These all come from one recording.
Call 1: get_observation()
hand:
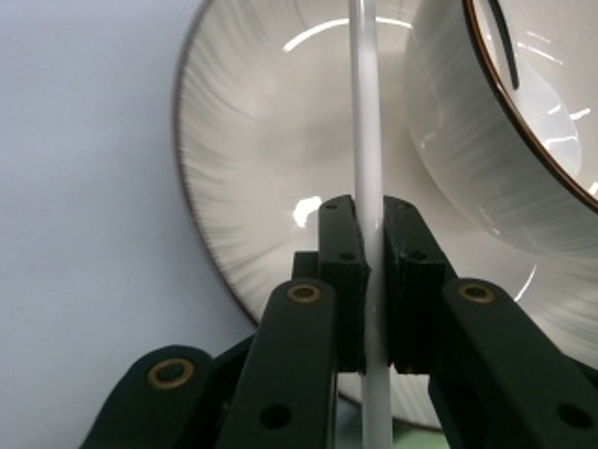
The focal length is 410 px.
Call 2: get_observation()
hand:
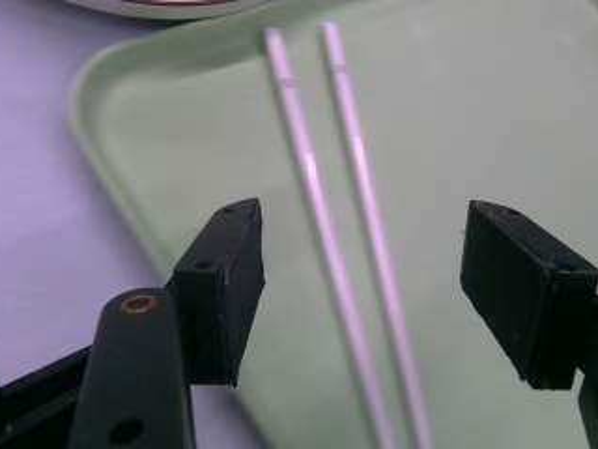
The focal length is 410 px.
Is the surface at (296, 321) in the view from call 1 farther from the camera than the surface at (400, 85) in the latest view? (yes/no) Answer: No.
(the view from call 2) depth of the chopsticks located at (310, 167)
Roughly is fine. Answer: 18 cm.
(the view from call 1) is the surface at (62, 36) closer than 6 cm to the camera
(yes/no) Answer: No.
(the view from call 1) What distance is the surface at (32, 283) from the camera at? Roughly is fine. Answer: 12 cm.
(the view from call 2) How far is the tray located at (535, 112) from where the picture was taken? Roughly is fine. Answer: 24 cm.
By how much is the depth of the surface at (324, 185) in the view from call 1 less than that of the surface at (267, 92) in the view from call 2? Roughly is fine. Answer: 4 cm.
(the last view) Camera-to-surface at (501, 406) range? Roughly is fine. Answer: 16 cm.
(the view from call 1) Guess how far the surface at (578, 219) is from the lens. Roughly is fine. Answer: 9 cm.
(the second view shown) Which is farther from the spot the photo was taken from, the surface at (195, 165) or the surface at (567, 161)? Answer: The surface at (567, 161).
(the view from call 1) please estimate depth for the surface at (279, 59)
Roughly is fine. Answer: 15 cm.
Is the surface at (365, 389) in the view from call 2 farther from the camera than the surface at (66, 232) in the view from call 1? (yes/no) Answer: Yes.
